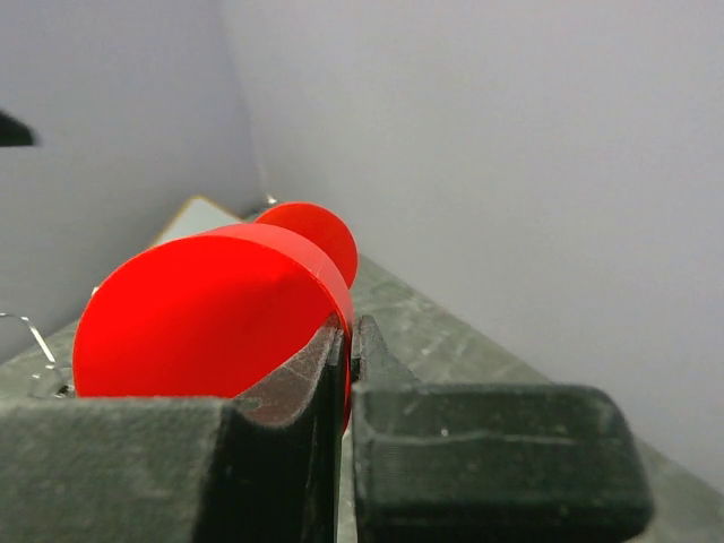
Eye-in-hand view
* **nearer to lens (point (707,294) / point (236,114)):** Point (707,294)
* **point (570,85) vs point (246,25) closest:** Point (570,85)
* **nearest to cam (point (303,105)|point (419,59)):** Point (419,59)
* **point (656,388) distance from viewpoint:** 22 inches
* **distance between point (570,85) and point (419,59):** 8 inches
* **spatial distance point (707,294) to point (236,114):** 32 inches
